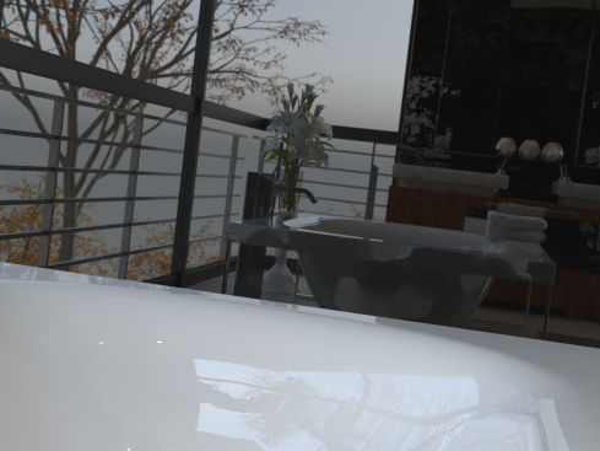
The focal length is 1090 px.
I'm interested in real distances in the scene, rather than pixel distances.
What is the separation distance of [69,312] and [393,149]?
1519 millimetres

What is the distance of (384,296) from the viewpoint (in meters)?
3.26

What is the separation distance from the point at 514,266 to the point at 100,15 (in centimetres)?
148

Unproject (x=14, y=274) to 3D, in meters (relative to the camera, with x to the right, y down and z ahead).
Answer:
(-0.54, 0.09, 2.04)

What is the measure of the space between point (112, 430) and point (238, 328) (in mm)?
287

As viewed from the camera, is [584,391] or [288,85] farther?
[288,85]

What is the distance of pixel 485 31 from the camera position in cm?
319

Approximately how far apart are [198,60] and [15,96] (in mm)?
619

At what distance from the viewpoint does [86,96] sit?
11.2 ft

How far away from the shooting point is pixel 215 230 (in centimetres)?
334

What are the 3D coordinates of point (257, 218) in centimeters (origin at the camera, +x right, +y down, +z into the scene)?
(-13, -2, 332)

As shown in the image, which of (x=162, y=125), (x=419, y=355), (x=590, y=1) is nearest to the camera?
(x=419, y=355)

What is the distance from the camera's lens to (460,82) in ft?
10.5

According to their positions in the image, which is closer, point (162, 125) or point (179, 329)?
point (179, 329)

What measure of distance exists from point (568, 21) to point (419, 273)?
84cm

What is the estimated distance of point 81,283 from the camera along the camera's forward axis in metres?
2.04

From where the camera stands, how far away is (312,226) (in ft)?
10.8

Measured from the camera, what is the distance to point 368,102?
3.25 m

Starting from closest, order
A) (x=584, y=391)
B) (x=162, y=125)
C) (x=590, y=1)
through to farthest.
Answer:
(x=584, y=391)
(x=590, y=1)
(x=162, y=125)

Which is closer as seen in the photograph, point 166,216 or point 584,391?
point 584,391

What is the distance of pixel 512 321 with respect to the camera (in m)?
3.20

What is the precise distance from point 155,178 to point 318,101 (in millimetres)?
563

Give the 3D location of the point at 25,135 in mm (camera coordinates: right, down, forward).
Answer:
(-884, -288, 3445)
